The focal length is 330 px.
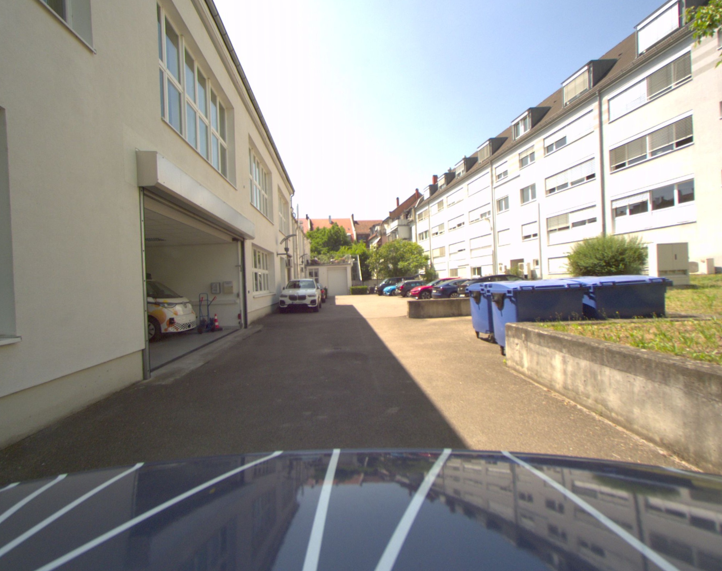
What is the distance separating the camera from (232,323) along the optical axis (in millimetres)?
11278

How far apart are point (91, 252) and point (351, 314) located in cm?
1262

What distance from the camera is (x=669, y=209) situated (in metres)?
18.3

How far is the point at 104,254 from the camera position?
14.2 ft

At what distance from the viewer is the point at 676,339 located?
4.32m

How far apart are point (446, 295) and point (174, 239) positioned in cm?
1494

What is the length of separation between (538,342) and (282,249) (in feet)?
55.4

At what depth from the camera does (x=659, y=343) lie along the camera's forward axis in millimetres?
4185

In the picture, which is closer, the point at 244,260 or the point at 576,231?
the point at 244,260

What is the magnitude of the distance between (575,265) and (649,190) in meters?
5.98

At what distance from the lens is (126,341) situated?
15.6 feet

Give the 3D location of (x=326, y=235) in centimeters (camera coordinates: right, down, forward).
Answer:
(-794, -1102, 7203)

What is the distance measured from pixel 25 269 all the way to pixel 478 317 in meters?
7.53

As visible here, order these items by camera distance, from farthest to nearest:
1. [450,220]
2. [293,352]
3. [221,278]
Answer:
[450,220] → [221,278] → [293,352]

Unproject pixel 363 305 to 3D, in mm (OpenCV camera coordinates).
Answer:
(68, 1348, 21854)

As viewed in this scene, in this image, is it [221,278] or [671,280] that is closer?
[221,278]

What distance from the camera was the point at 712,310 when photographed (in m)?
7.69

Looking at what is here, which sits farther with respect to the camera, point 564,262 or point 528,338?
point 564,262

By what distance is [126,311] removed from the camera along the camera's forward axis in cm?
478

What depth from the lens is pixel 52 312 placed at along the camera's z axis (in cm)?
348

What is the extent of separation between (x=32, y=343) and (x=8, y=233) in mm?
1153

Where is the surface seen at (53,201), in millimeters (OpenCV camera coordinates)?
(-3584, -973, 3544)

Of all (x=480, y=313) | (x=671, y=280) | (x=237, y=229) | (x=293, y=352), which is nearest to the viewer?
(x=480, y=313)
